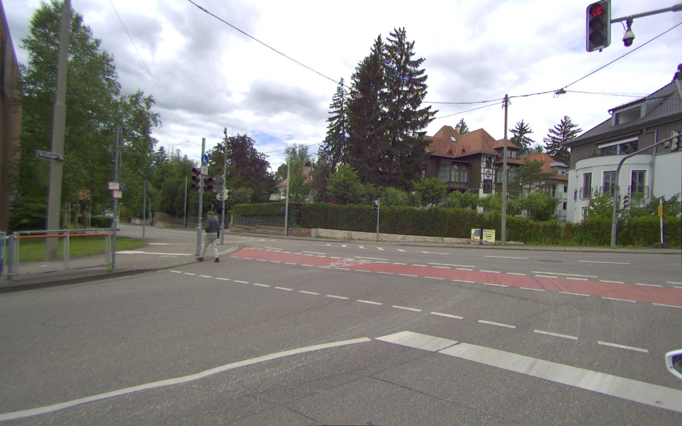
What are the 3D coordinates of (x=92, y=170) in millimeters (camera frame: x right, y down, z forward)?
(-12657, -2197, 17632)

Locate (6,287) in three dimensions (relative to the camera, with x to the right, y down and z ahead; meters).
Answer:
(-6.91, 1.41, 7.16)

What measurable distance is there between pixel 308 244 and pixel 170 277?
1027 cm

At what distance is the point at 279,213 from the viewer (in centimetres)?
3609

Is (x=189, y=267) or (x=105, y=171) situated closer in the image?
(x=189, y=267)

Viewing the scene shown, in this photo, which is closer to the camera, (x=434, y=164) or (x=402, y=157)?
(x=402, y=157)

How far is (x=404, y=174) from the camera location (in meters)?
43.1

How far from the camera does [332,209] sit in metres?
32.5

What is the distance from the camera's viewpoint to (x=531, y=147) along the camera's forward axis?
76761mm

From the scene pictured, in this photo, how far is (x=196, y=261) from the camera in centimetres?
1112

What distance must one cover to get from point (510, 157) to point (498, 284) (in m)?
48.7

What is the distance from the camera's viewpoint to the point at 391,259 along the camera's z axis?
1170cm

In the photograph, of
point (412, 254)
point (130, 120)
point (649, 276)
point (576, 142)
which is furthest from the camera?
point (576, 142)

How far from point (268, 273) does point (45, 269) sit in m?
5.10

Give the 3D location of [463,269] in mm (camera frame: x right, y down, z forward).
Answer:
(3323, 1438, 9674)

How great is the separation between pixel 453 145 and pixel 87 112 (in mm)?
50704

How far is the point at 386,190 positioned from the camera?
1432 inches

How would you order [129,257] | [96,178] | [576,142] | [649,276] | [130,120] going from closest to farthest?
[649,276] < [129,257] < [96,178] < [130,120] < [576,142]

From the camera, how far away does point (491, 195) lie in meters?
41.7

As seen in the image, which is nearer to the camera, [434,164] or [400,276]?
[400,276]

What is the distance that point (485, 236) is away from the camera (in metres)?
24.6

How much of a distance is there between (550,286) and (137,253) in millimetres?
12748

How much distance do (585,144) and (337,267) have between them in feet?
126
